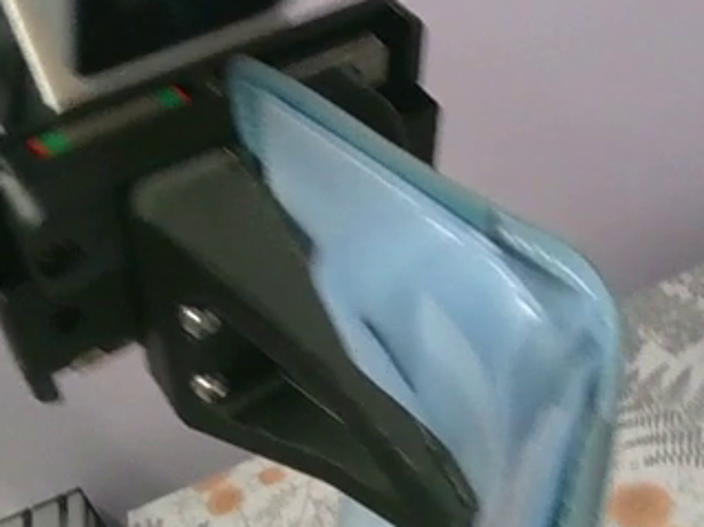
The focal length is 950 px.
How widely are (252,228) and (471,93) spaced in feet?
1.85

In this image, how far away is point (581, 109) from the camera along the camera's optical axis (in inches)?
28.91

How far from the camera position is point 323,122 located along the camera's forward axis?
15.9 cm

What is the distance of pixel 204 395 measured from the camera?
188 mm

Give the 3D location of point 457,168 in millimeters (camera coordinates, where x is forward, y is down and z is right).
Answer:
(727, -71, 81)

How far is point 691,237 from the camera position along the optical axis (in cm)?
81.7

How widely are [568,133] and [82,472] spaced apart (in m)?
0.47

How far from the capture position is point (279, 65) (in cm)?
19.2

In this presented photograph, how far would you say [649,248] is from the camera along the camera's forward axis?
2.653 feet

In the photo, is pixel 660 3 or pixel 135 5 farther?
pixel 660 3

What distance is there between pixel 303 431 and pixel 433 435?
0.04 metres

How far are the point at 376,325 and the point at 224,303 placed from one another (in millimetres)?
28

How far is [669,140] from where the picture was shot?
2.518ft

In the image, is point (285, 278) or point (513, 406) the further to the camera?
point (285, 278)

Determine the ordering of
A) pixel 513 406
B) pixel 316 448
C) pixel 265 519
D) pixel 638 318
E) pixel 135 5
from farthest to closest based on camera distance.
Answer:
pixel 638 318, pixel 265 519, pixel 316 448, pixel 135 5, pixel 513 406

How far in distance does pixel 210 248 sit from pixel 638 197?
2.224ft

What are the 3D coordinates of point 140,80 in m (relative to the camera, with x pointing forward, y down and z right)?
(0.170, -0.032, -0.037)

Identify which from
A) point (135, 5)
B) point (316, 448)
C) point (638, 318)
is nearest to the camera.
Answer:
point (135, 5)

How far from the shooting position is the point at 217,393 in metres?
0.19

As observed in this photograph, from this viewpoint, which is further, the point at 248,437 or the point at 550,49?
the point at 550,49

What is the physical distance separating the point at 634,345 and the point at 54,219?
0.62 metres

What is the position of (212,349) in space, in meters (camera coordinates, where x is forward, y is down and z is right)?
(0.184, 0.017, -0.027)

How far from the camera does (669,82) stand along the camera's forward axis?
2.444 feet
